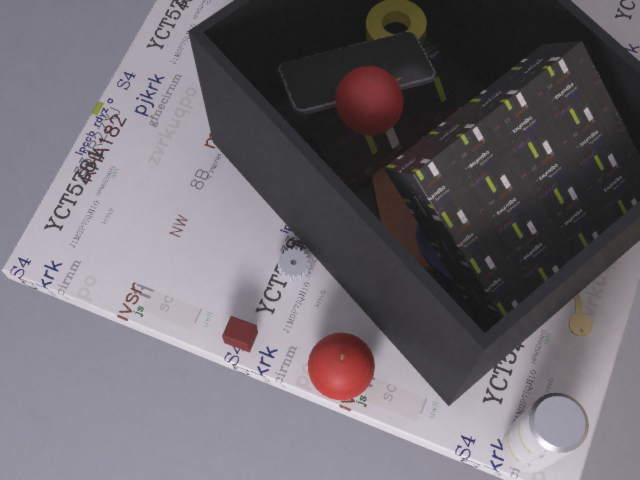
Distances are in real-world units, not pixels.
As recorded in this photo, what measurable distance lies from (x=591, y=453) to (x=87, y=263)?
1154 mm

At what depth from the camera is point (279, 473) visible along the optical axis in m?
1.754

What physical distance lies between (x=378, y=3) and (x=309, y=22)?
0.289 ft

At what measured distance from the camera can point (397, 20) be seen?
1.026m

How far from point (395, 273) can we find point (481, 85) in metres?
0.373

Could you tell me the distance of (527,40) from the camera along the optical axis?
955mm

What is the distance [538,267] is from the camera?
0.854 m

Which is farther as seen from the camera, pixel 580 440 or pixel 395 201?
pixel 395 201

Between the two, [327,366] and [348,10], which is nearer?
[327,366]

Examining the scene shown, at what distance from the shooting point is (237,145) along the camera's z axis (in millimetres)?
979

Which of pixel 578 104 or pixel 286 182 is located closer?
pixel 578 104

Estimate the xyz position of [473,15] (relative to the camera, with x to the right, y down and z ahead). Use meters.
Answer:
(0.168, -0.246, 1.008)

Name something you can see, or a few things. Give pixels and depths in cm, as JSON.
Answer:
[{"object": "gear", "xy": [293, 264], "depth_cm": 100.6}, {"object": "can", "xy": [545, 433], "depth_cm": 80.5}]

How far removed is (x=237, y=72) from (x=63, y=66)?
137.1cm

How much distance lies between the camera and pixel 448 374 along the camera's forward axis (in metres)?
0.875

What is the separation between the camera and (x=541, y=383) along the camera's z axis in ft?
3.143

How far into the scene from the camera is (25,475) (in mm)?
1752

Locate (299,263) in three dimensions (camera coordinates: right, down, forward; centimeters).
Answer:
(-2.2, 2.5, 99.0)
